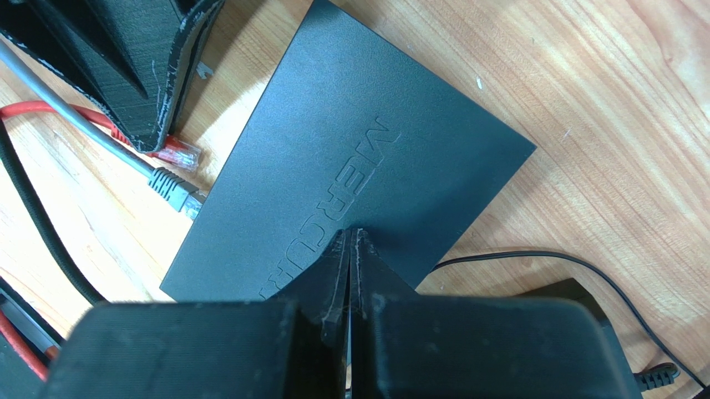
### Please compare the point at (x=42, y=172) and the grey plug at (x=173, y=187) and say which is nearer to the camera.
Closer: the grey plug at (x=173, y=187)

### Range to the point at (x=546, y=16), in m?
Somewhere near 0.141 metres.

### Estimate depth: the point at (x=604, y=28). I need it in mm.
Looks like 138 millimetres.

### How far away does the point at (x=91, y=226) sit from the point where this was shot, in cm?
I'd say 21.4 centimetres.

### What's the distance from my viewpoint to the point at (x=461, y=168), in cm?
13.7 centimetres from the camera.

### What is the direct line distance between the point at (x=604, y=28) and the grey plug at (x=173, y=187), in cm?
About 20.0 centimetres, straight-line.

